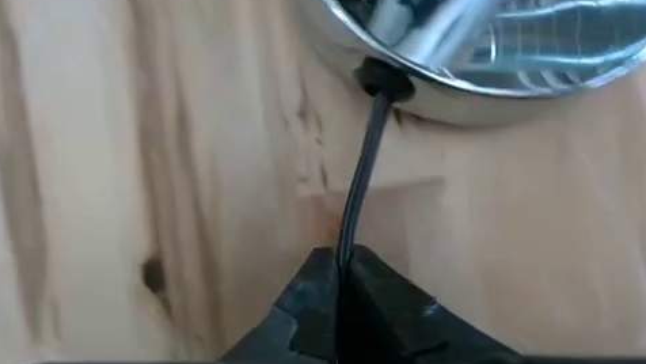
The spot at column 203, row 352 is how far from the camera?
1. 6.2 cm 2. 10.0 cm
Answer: 2
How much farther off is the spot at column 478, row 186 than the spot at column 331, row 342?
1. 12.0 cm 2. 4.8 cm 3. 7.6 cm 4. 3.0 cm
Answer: 2
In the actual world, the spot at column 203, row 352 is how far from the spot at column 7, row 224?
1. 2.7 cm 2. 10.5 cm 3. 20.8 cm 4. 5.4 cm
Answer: 4
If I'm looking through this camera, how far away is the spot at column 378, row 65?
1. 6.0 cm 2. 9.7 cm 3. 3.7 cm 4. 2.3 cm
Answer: 2
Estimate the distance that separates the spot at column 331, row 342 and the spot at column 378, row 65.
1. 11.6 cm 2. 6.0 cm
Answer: 2
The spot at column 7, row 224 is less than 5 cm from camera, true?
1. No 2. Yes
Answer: 1
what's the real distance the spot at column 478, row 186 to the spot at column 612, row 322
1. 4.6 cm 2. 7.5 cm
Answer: 1
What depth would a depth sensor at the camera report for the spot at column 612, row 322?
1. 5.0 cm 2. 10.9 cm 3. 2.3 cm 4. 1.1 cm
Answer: 2
